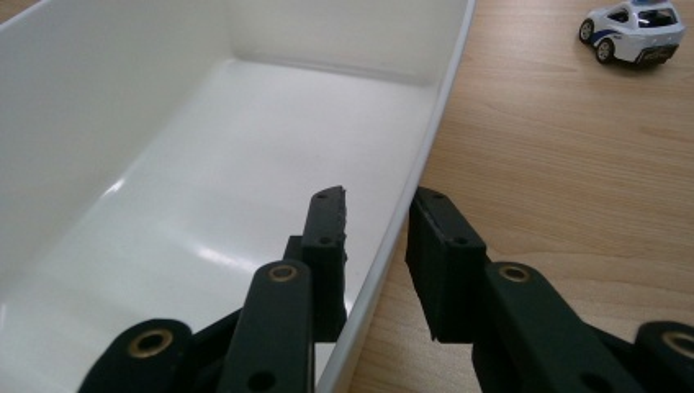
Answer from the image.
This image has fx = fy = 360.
Is pixel (321, 133) less than 0.098 m out from the lens? (yes/no)
No.
Between the car at (632, 30) and the tub at (123, 107), how far is it?
0.330 m.
Compute the depth of the tub at (123, 107) in camera coordinates.
0.224 m.
Would the car at (632, 30) be more than 0.5 m from the camera in this shot? (yes/no)
No.
